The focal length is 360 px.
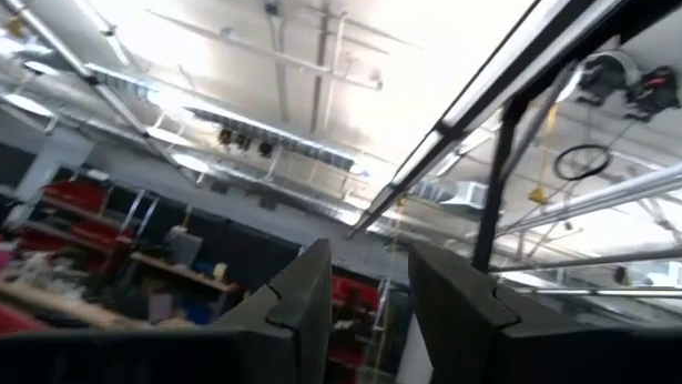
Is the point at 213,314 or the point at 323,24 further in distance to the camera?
the point at 213,314

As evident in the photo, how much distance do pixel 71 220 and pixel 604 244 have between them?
6.60 m

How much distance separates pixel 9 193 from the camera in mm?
2631

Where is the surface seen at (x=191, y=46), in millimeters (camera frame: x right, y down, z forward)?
(-1331, -1295, 3181)

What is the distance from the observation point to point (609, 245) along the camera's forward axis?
4.24m

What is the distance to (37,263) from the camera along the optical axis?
204.7cm

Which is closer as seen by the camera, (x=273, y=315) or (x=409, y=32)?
(x=273, y=315)

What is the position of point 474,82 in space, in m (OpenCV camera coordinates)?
(0.709, -0.583, 1.920)

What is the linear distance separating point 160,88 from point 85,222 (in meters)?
2.17

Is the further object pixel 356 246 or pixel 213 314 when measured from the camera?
pixel 356 246

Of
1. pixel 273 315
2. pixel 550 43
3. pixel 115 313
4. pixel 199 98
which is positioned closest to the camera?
pixel 273 315

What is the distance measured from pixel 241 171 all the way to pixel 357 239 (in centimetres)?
199.6

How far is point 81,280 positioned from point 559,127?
3610mm

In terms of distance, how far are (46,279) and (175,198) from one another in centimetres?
315.2

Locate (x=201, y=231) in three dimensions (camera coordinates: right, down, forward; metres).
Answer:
(-1.956, 0.551, 4.989)

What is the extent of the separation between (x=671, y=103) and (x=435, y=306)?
3025 millimetres

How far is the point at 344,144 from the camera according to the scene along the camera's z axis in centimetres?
412.4

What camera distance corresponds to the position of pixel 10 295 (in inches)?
72.16

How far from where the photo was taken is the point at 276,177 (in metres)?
5.24

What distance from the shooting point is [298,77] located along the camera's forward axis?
3151mm

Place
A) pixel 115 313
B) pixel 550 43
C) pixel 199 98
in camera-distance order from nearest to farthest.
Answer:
1. pixel 550 43
2. pixel 115 313
3. pixel 199 98

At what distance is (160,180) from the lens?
5.14 metres

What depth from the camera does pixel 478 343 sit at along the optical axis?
0.07 meters
